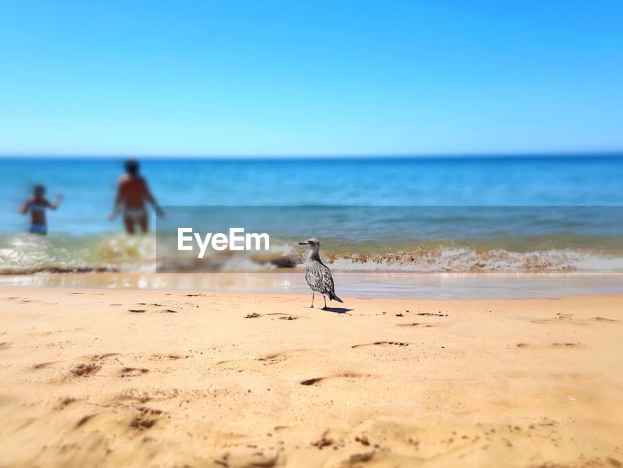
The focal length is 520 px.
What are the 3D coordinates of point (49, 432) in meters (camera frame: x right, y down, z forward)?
(-1.33, 1.00, 2.52)

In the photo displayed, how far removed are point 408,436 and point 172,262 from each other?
957 centimetres

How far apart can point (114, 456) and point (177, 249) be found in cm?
1092

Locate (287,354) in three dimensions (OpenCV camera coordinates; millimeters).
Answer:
(-190, 958, 4065)

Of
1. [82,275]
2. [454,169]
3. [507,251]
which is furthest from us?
[454,169]

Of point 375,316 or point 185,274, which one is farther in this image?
point 185,274

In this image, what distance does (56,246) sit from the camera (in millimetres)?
12314

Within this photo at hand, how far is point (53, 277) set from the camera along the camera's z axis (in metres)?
9.44

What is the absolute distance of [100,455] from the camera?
2.36 meters

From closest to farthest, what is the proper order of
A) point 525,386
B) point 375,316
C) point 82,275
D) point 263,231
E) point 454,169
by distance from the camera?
point 525,386 → point 375,316 → point 82,275 → point 263,231 → point 454,169

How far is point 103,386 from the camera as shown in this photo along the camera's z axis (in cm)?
316

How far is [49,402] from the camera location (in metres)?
2.84

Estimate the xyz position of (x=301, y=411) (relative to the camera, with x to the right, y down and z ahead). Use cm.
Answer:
(-6, 103, 300)

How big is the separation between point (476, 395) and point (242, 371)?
5.16 ft

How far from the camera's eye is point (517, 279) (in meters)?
9.87

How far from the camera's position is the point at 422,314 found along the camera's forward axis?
612 centimetres

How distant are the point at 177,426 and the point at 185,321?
8.25ft

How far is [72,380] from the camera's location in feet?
10.5

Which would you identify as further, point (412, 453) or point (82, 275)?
point (82, 275)

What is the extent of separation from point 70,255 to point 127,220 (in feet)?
7.76

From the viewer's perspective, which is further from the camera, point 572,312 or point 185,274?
point 185,274

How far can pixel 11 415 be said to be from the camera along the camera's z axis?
8.73 feet

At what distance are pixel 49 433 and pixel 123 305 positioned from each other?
361 cm
